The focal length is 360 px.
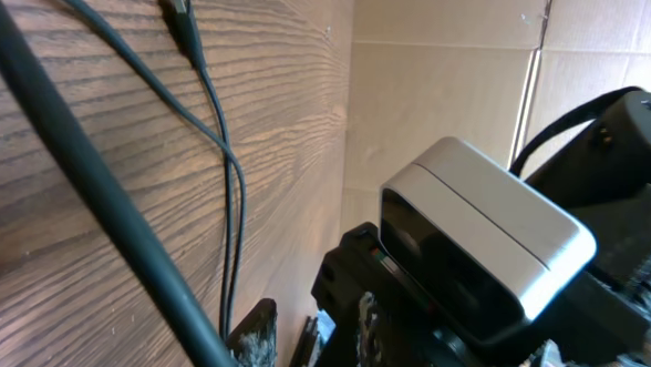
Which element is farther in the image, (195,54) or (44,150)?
(195,54)

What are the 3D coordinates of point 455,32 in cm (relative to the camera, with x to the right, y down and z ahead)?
(31.5, -36.5, 87.5)

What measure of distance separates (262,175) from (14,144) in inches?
9.33

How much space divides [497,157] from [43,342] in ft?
3.238

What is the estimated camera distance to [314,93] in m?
0.536

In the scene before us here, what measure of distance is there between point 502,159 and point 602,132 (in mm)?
881

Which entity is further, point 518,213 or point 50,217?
point 50,217

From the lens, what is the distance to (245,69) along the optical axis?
0.913 feet

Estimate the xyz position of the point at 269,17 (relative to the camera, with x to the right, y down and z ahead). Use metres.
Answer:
(-0.050, -0.147, 0.320)

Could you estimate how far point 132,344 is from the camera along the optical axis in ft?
0.571

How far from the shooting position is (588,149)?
5.37 inches

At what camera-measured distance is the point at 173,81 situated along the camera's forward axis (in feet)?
0.614

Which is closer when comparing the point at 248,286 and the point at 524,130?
the point at 248,286

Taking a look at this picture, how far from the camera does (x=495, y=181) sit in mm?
81

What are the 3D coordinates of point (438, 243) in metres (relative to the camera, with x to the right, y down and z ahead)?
(0.026, 0.014, 0.082)

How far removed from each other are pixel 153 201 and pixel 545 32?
968mm

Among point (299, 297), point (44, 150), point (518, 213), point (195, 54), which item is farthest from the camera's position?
point (299, 297)

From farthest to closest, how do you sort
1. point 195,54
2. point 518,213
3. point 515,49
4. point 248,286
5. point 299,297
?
point 515,49 → point 299,297 → point 248,286 → point 195,54 → point 518,213

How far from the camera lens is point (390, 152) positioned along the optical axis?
3.212ft

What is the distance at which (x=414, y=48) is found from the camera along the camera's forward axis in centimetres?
89.8

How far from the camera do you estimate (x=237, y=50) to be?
26.2cm

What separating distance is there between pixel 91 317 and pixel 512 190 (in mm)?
163

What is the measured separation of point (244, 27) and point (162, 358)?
0.749 ft
